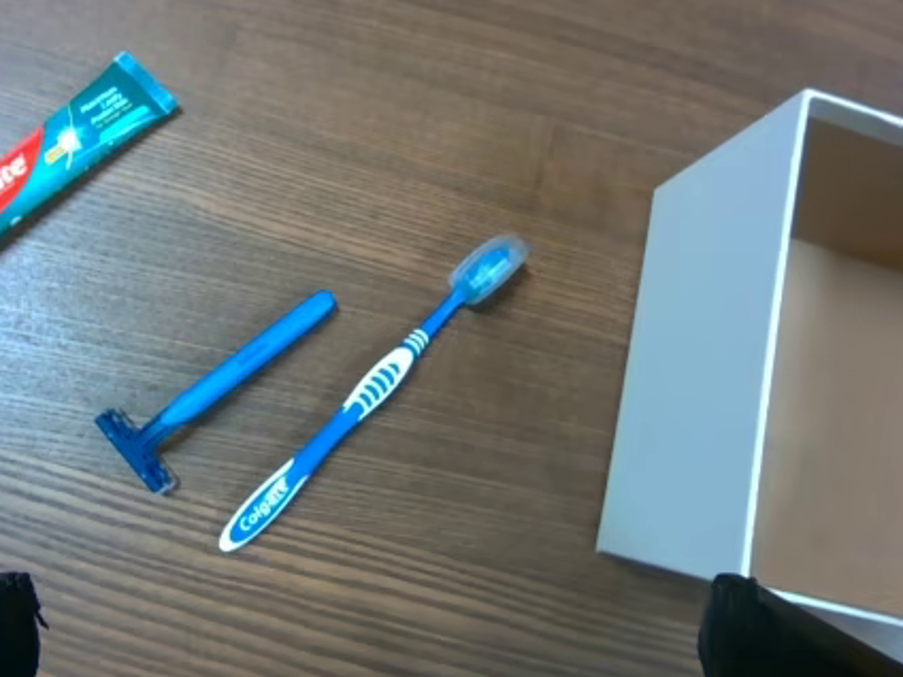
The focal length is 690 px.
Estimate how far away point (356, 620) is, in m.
0.300
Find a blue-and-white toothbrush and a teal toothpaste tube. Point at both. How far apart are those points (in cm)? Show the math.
Blue-and-white toothbrush: at (493, 262), depth ≈ 31.1 cm
Teal toothpaste tube: at (124, 103), depth ≈ 30.5 cm
Difference in the image plane ≈ 17.8 cm
Depth difference = 31.1 - 30.5 = 0.6 cm
Total distance = sqrt(difference in the image plane^2 + depth difference^2) = sqrt(17.8^2 + 0.6^2) = 17.8 cm
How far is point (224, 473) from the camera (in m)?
0.299
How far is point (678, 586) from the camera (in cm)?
32.6
